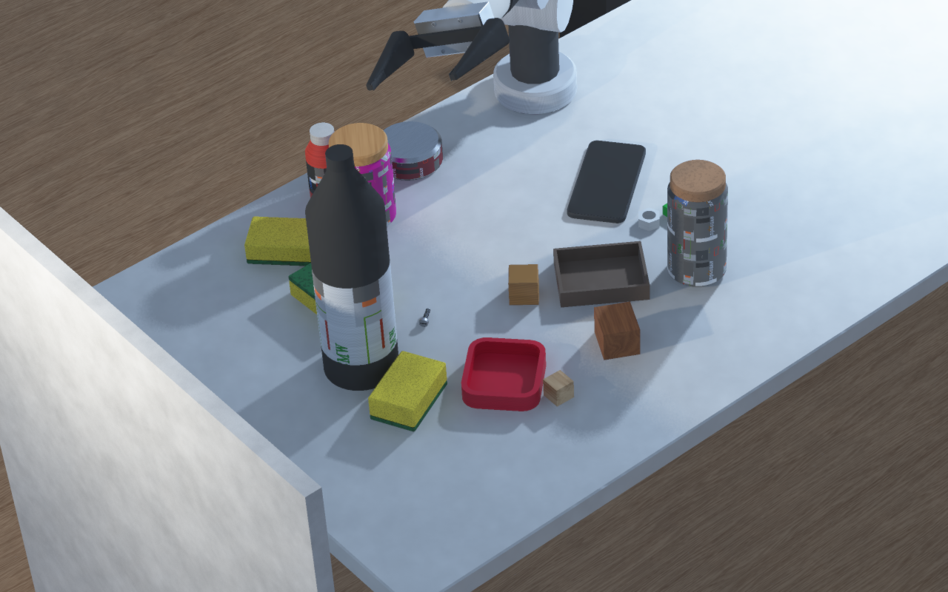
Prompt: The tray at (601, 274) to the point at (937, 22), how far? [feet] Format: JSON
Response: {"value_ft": 2.2}

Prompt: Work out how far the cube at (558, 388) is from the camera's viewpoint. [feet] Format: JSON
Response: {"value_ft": 9.4}

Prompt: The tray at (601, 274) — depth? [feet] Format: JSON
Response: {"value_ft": 9.9}

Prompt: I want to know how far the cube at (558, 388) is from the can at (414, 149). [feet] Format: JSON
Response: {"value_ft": 1.5}

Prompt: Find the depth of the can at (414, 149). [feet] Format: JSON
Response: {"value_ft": 10.4}

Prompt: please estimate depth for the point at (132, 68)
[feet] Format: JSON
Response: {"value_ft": 15.7}

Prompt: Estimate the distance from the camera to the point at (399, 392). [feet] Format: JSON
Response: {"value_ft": 9.3}

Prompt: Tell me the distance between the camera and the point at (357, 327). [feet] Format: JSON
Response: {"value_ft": 9.3}

